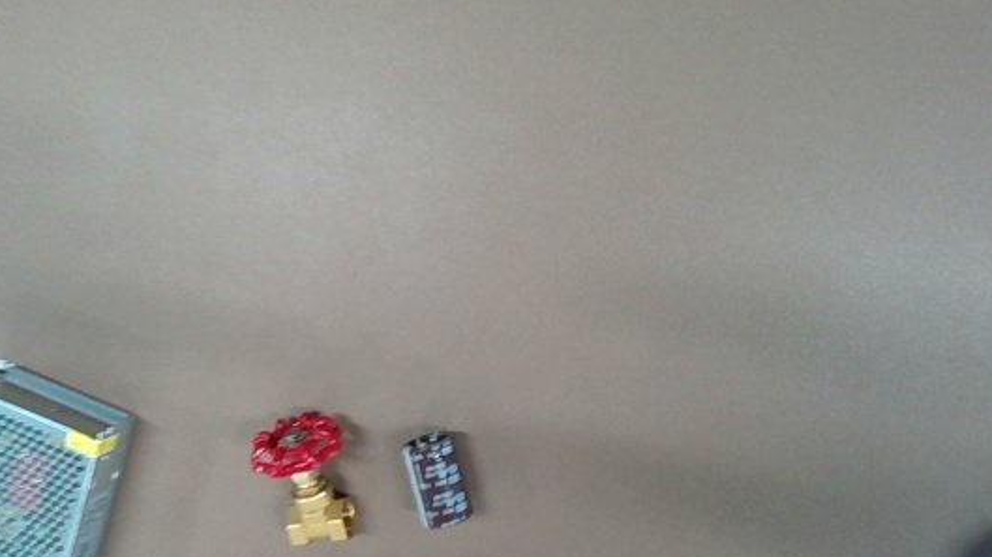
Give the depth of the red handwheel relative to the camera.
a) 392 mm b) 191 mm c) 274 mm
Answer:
a
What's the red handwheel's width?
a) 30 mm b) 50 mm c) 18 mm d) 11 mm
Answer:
b
